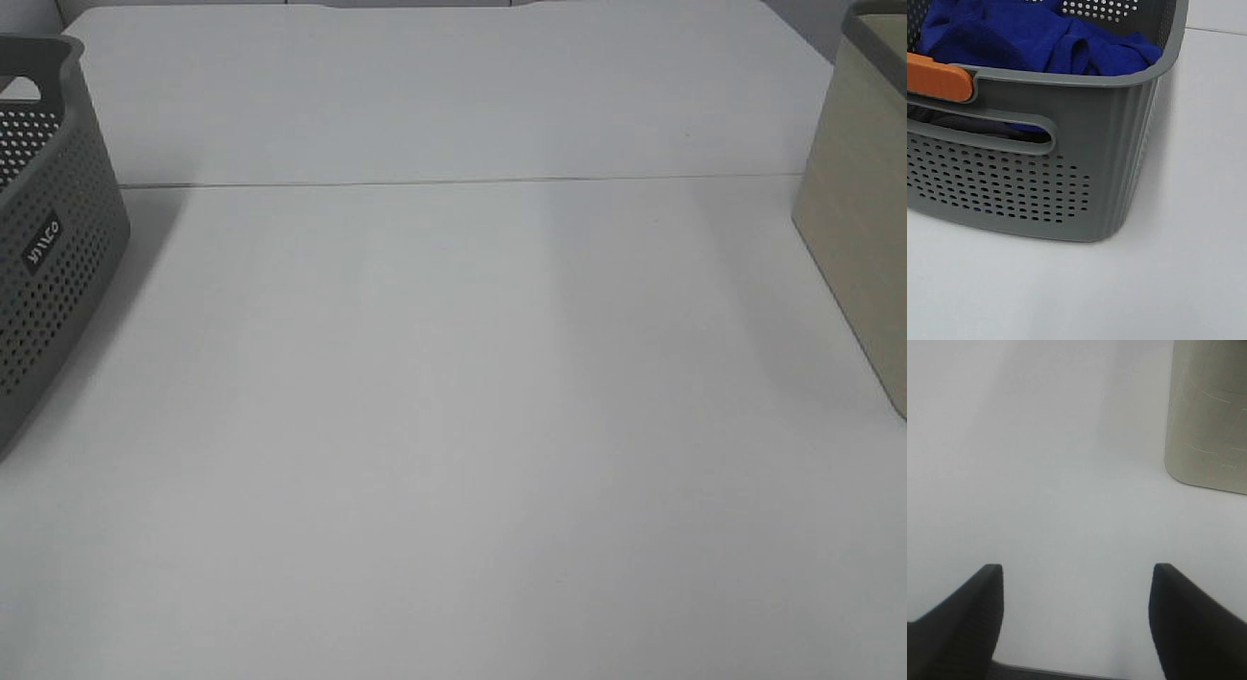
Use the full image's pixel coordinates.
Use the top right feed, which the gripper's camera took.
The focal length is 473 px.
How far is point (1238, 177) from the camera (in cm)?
49.7
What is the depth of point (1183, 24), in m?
0.346
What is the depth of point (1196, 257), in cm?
42.9
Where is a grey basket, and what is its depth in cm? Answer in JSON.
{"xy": [1014, 175], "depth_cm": 36.1}
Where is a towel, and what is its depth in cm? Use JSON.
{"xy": [1033, 32], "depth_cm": 48.9}
